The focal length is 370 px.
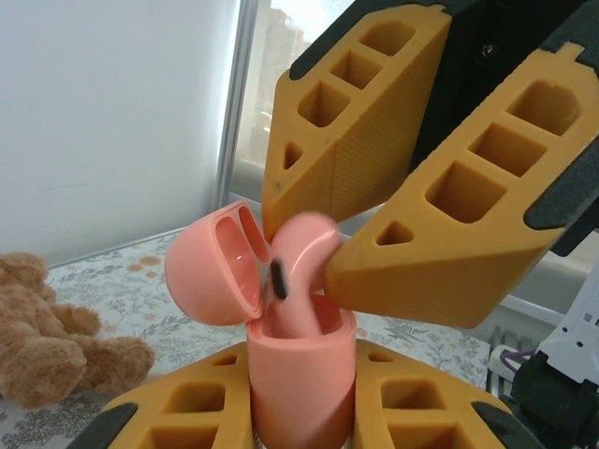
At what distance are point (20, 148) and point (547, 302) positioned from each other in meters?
1.009

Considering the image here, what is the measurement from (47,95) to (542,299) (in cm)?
99.0

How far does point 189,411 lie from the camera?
0.073 meters

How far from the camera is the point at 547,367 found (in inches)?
15.71

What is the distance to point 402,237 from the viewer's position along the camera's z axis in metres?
0.067

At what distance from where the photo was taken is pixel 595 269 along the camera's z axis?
0.376m

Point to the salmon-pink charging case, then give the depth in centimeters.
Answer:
(299, 375), 6.2 centimeters

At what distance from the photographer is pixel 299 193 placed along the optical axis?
0.262ft

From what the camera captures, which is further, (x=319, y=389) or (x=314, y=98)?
(x=314, y=98)

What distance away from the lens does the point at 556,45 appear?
0.235 feet

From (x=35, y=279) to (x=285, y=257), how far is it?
0.541m

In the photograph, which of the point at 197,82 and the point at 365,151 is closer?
the point at 365,151

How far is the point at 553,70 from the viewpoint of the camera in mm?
70

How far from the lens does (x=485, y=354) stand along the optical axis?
658 mm

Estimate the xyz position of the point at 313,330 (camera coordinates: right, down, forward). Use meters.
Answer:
(0.003, 0.019, 0.067)

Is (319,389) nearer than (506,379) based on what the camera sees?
Yes

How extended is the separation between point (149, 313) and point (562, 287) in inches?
30.80

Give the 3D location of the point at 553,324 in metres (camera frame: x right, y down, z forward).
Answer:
(0.514, 0.198, 0.727)
